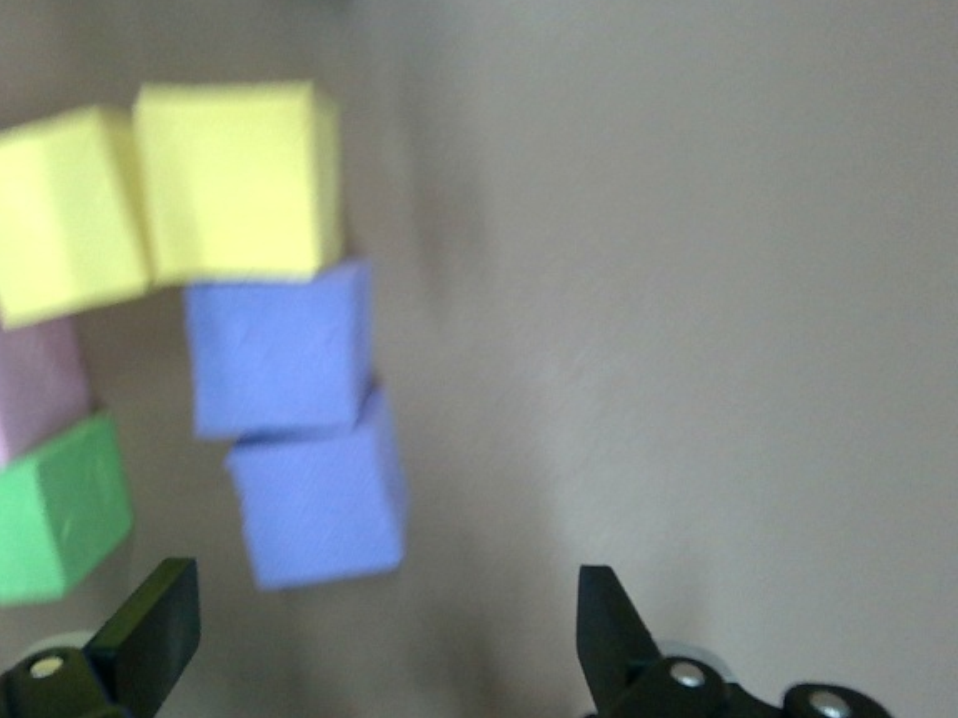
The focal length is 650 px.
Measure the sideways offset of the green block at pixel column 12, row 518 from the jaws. 157 mm to the left
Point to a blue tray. no blue tray in this image
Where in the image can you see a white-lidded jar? not in frame
